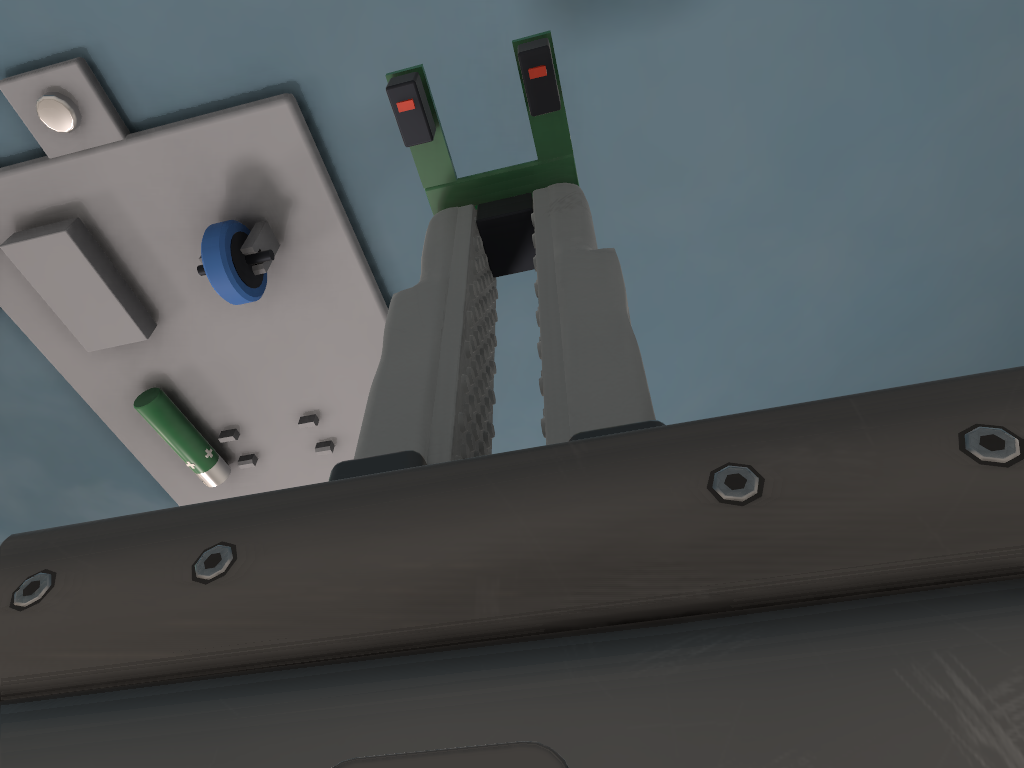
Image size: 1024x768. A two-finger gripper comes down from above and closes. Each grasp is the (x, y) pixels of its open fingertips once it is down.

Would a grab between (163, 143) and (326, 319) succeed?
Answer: Yes

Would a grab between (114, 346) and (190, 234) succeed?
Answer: No

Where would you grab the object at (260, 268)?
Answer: [[191, 250], [316, 236]]

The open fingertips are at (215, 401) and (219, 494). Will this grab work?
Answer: No

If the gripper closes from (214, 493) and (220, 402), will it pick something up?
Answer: No

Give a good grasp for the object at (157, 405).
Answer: [[158, 450], [226, 415]]

